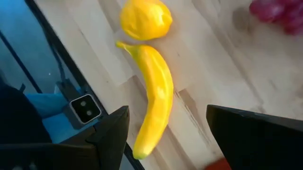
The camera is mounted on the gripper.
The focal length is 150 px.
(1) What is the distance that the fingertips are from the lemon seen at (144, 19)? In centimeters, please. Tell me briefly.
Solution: The lemon seen at (144, 19) is located 11.0 cm from the end effector's fingertips.
